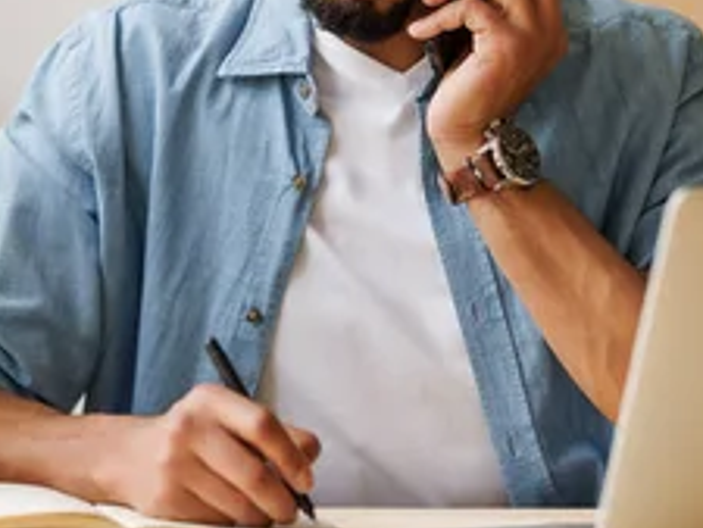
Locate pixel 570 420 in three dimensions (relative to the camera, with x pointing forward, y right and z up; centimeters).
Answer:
(206, 17, -12)

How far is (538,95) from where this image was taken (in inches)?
82.7

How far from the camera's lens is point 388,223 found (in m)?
2.09

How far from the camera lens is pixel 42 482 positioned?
5.91 feet

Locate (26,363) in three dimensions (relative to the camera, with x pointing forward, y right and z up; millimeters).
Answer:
(2017, -253, -78)

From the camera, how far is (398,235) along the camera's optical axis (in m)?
2.08

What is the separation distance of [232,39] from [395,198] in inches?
7.5

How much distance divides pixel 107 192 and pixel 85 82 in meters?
0.10

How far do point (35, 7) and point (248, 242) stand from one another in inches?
101

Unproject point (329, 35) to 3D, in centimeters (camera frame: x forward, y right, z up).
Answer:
(212, -2, 19)

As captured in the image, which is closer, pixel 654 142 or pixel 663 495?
pixel 663 495

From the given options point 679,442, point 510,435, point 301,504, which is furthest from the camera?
point 510,435

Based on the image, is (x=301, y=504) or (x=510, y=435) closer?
(x=301, y=504)

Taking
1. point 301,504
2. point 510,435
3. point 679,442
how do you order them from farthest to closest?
1. point 510,435
2. point 301,504
3. point 679,442

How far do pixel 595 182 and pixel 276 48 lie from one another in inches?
10.9

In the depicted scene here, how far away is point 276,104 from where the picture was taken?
2085 millimetres

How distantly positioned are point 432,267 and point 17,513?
0.61 m

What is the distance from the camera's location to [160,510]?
5.40 feet

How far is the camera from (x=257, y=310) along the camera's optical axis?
6.74ft

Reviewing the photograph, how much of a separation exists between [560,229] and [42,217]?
0.42 m

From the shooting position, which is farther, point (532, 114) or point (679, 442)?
point (532, 114)

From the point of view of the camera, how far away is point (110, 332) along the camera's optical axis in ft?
6.87

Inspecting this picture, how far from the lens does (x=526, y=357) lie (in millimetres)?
2044
